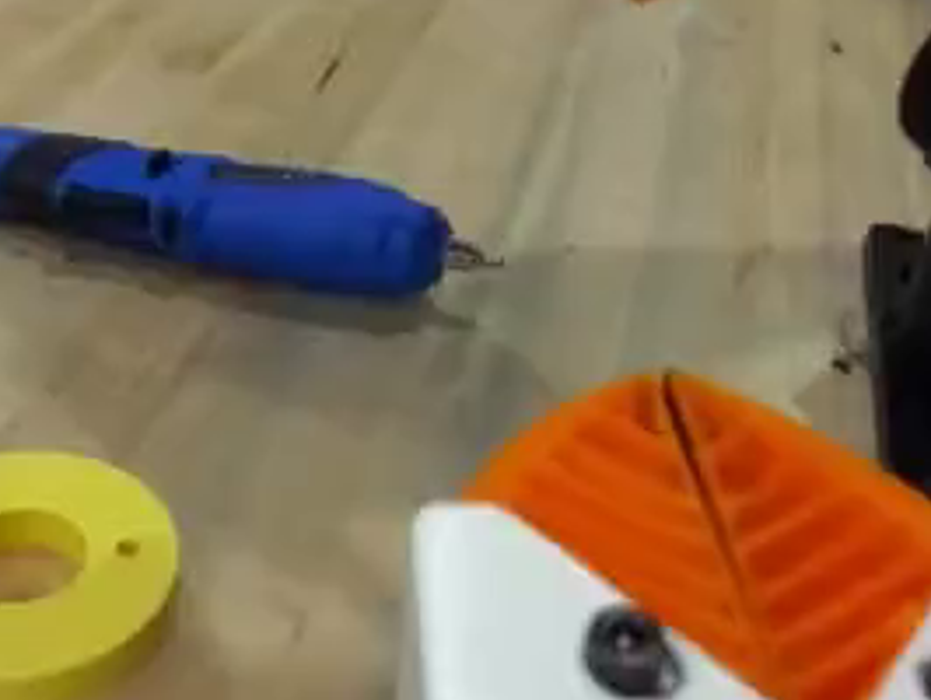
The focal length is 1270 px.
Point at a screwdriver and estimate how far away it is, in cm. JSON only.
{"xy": [190, 215], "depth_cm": 48.9}
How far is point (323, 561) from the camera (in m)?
0.39
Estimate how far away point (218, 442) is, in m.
0.43
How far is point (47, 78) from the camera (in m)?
0.65
